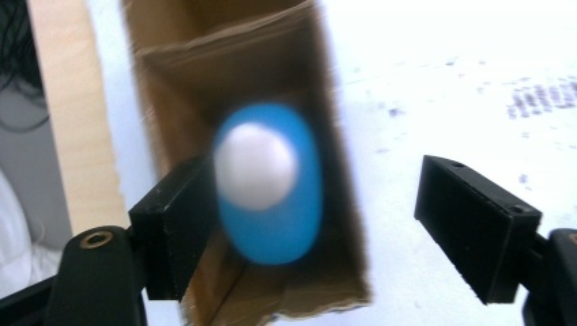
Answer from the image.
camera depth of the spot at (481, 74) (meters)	0.298
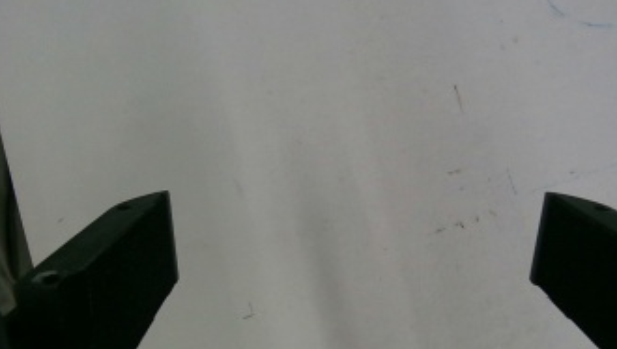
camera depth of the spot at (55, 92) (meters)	0.218
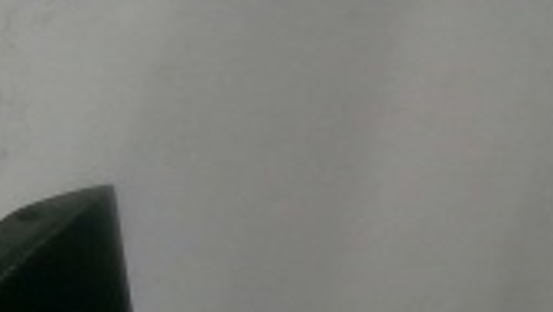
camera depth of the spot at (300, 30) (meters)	0.195
